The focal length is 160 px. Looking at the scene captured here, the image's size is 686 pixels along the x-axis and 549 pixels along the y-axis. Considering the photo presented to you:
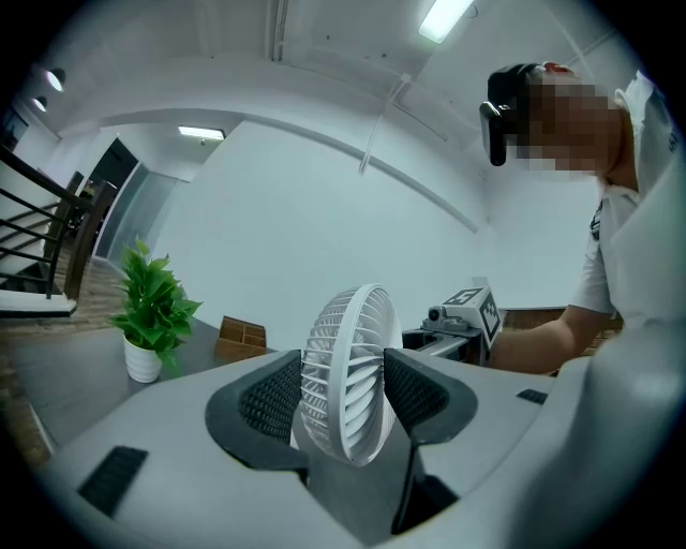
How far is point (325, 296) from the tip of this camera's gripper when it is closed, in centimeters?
77.5

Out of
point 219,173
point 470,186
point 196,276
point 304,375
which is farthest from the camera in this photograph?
point 470,186

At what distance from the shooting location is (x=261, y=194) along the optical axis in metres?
0.85

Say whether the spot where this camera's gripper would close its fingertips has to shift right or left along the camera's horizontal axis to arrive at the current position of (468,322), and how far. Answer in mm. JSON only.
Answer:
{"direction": "right", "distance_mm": 160}

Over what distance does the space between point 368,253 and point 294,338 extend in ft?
2.11

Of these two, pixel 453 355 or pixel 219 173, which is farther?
pixel 219 173

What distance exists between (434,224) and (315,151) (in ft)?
3.47

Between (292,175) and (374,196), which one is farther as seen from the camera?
(374,196)

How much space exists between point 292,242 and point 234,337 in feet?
1.81

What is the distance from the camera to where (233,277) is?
76.5cm

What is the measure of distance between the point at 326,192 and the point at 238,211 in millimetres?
542

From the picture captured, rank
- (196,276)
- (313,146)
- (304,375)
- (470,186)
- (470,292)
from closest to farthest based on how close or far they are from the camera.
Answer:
(304,375), (470,292), (196,276), (313,146), (470,186)

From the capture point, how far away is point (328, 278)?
89.3 cm

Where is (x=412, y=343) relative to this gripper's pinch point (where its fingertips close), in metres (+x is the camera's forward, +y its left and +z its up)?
(0.113, -0.098, -0.053)

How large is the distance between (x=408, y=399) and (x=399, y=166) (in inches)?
56.44

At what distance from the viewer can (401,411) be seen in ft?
0.23

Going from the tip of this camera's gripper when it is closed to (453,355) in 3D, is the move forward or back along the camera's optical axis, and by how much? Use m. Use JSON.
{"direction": "forward", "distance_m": 0.042}

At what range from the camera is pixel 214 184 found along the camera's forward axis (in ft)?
2.58

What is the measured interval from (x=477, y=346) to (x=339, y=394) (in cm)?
19.2

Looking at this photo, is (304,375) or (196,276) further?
(196,276)

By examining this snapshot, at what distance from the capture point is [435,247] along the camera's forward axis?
113.4 centimetres

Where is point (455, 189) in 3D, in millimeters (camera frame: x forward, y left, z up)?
(1260, -1076, 800)

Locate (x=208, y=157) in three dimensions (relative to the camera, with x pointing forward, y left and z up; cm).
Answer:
(86.0, 100.7, 88.0)

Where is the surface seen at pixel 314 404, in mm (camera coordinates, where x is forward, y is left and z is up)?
(78, 16, -76)

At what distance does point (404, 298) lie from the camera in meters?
1.00

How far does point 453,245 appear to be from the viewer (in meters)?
1.20

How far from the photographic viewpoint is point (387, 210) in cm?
105.9
